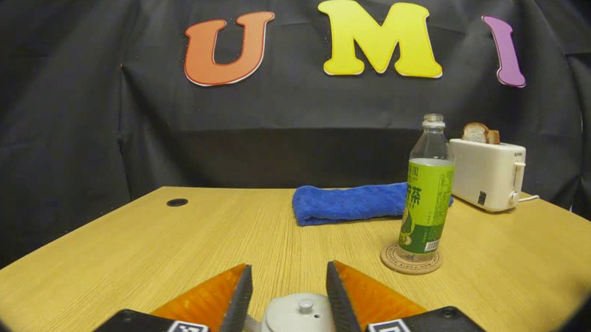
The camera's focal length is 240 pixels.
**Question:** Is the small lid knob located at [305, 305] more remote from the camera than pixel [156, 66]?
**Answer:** No.

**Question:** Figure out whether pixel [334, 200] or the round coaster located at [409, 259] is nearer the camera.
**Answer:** round coaster located at [409, 259]

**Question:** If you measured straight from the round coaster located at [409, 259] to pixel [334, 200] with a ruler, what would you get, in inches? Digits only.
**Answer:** 9.2

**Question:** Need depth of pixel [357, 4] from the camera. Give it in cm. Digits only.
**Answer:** 53.4

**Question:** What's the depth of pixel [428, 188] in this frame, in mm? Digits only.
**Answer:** 235

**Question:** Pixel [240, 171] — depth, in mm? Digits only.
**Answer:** 656

